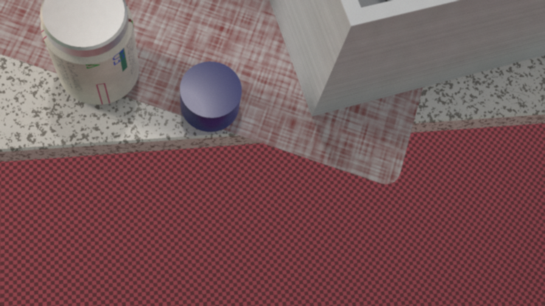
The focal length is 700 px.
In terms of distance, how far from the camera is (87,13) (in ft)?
1.811

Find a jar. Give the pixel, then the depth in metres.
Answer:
(91, 47), 0.543 metres

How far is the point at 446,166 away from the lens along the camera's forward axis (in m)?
1.649

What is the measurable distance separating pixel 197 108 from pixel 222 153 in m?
0.985

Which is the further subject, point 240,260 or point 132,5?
point 240,260

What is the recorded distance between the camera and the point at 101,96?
61.9cm

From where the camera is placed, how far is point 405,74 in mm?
635

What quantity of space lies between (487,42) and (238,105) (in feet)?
0.750

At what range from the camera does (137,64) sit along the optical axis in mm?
634

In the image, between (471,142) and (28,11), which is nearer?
(28,11)

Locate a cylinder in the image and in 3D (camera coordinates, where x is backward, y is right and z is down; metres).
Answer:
(210, 96), at (-0.619, -0.055, -0.050)

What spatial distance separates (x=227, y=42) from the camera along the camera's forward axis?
0.677m

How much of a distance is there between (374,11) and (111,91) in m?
0.246

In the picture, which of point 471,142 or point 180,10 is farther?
point 471,142

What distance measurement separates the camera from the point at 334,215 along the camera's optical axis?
5.175 ft

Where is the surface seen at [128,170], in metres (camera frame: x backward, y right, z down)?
(-1.558, -0.320, 0.040)

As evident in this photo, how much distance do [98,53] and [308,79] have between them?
0.625ft

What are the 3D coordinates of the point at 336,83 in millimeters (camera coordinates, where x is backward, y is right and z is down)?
(-600, 54, -59)

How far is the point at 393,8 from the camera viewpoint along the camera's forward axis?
0.511 meters
